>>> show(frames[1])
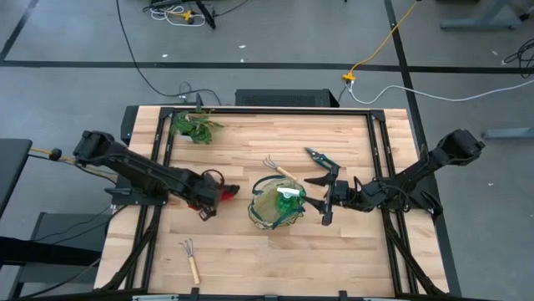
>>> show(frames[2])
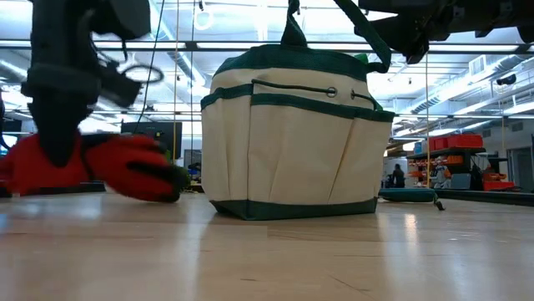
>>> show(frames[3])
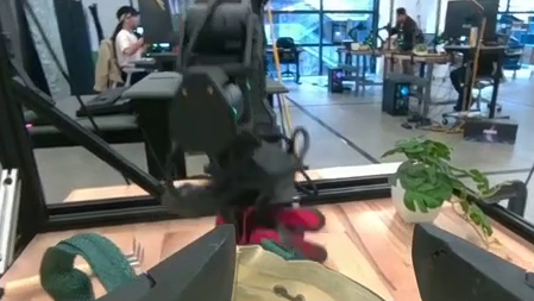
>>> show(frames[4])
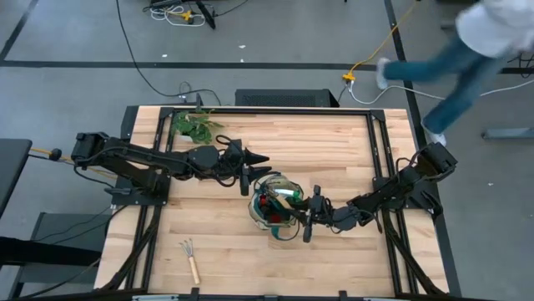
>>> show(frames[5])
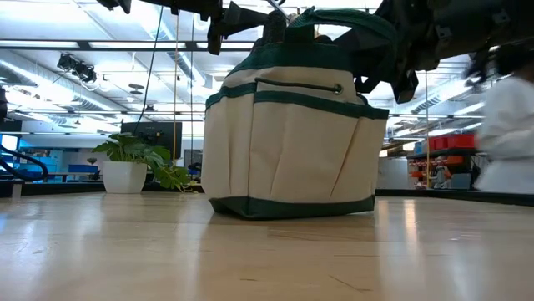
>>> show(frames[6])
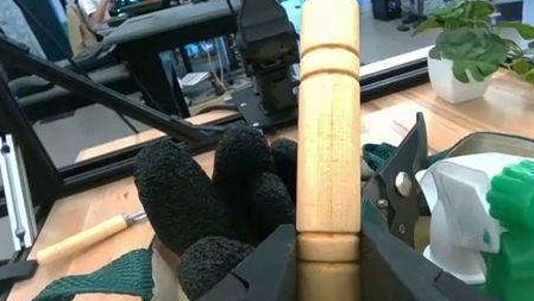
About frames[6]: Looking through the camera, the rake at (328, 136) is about 0.10 m away.
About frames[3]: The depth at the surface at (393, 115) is 5.03 m.
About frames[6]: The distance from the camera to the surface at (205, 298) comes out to 0.06 m.
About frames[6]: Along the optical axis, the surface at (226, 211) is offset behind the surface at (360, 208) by 0.03 m.
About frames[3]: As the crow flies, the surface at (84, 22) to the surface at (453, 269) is 5.89 m.
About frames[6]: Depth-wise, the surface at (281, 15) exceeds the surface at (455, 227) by 0.42 m.
